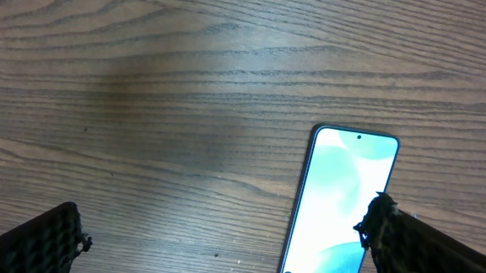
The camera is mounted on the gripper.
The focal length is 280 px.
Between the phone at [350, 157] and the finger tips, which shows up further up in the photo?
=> The phone at [350, 157] is further up in the photo.
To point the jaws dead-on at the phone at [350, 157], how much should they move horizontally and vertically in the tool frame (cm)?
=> Move the gripper 11.2 centimetres to the right and 5.5 centimetres down.
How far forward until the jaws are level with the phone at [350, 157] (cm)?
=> It's 12.2 centimetres.
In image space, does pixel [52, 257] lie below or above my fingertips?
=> In the picture, pixel [52, 257] is below the fingertips.
